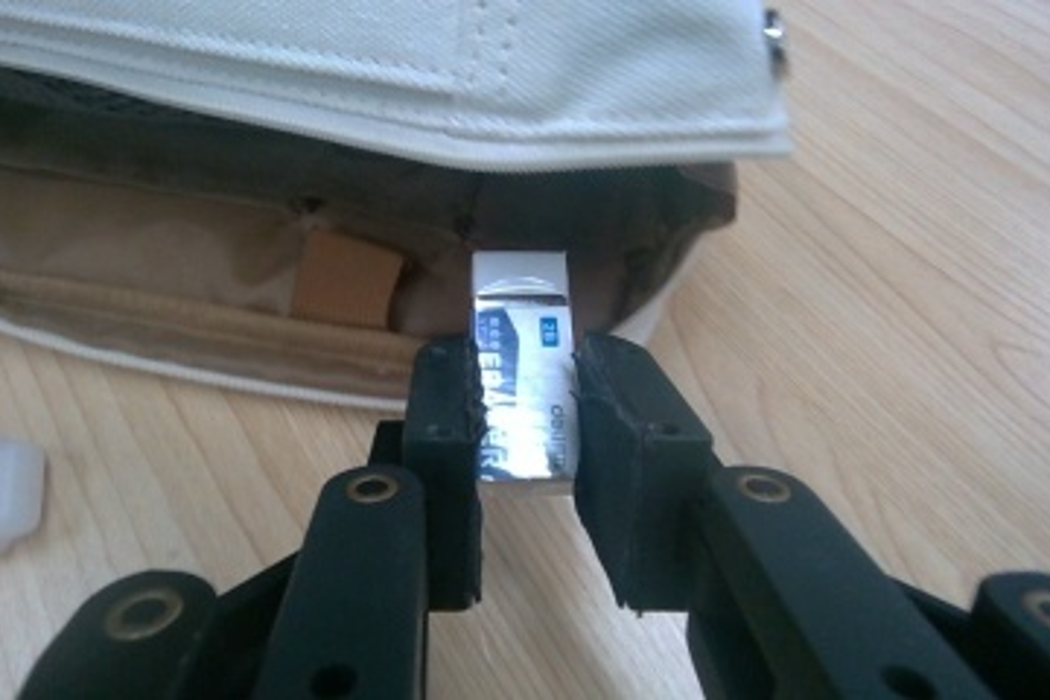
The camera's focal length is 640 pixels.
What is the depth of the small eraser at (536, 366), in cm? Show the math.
Actual size ≈ 1.3 cm
Endpoints: (479, 368), (572, 365)
Size in pixels = √((572 - 479)² + (368 - 365)²) = 93 px
Distance from the camera = focal length · actual size / size in pixels = 640 · 1.3 / 93 = 8.9 cm
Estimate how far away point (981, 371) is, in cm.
14.4
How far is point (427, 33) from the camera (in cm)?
8.4
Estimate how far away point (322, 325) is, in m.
0.145
